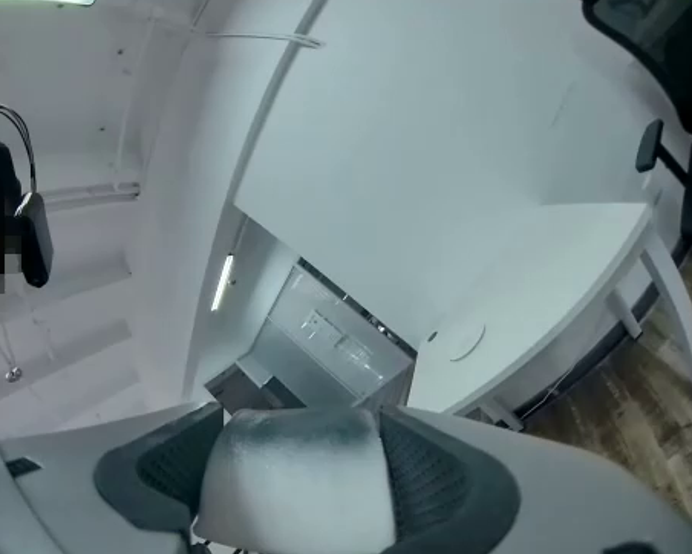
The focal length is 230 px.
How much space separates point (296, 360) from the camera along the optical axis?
208.54 inches

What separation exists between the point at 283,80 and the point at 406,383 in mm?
4250

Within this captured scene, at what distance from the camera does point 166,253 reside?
195.2cm

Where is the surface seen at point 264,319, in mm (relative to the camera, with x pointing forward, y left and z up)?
(5266, 1967, -1019)

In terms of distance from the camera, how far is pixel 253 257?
431.5 cm

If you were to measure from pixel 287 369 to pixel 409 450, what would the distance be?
610.1 centimetres

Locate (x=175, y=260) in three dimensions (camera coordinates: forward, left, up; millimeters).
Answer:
(1910, 1683, 190)

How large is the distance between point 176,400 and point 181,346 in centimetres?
189.8

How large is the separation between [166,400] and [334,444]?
5775 millimetres

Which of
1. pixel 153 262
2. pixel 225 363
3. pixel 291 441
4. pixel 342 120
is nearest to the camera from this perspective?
pixel 291 441

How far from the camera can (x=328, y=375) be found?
5044mm

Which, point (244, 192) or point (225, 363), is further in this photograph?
point (225, 363)

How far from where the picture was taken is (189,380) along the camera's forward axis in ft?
9.557

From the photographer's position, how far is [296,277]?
182.22 inches

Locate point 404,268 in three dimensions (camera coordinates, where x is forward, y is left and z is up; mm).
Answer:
(1175, -297, 43)

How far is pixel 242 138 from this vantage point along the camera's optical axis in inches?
49.29

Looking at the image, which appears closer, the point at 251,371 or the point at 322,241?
the point at 322,241

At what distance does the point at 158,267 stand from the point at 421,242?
8.747ft

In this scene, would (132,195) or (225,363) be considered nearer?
(132,195)

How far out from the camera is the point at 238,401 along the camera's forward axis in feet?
15.796

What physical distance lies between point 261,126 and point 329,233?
817 mm

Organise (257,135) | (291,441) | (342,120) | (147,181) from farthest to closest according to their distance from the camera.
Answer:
(147,181) > (257,135) > (342,120) > (291,441)

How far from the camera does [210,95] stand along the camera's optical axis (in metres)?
1.248
